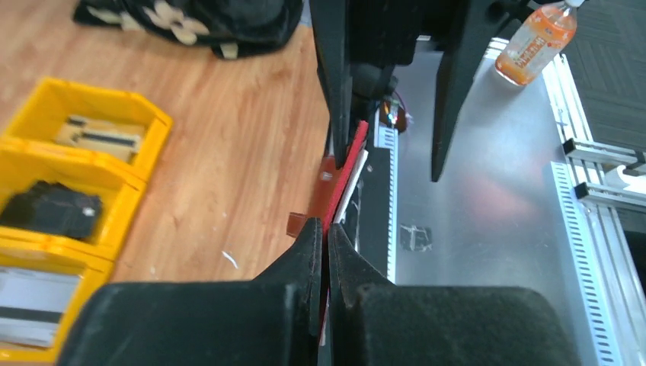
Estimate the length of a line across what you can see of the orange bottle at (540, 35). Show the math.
Physical span ≈ 9.4 cm
Edge pixels: (525, 21), (558, 52)
Span in pixels = √((558 - 525)² + (52 - 21)²) = 45 px
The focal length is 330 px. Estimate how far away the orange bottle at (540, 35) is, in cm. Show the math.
Depth = focal length × physical span / span in pixels = 330 × 9.4 / 45 = 68.9 cm
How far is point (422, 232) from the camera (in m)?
0.561
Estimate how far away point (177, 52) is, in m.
0.648
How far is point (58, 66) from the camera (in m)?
0.587
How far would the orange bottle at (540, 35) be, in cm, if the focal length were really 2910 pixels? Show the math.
Depth = focal length × physical span / span in pixels = 2910 × 9.4 / 45 = 607.9 cm
